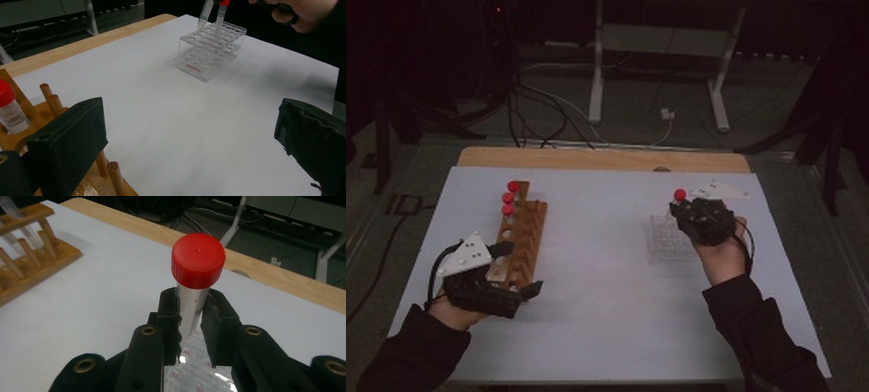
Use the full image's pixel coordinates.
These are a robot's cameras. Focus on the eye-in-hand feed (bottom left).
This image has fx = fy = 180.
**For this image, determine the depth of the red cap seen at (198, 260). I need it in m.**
0.055 m

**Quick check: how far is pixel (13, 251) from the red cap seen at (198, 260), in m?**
0.437 m

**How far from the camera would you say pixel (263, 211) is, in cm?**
174.4 cm

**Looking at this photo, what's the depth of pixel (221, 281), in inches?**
13.1 in

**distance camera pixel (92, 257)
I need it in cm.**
35.2 cm

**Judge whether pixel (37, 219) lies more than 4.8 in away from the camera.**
Yes

